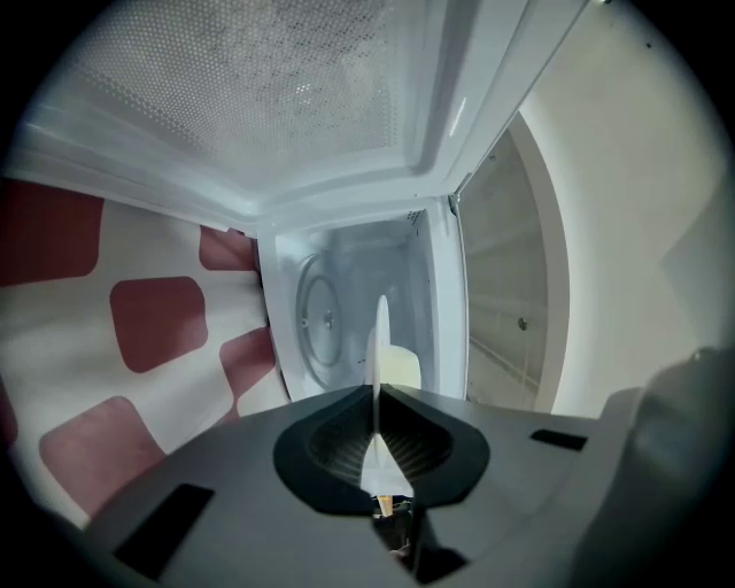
pixel (498,192) camera depth = 9.2 ft
depth difference (pixel (478,341) farther than pixel (436,316)) = 14.4 ft
depth reading for pixel (478,388) = 14.1 ft
pixel (438,288) distance from viewpoint = 0.6 ft
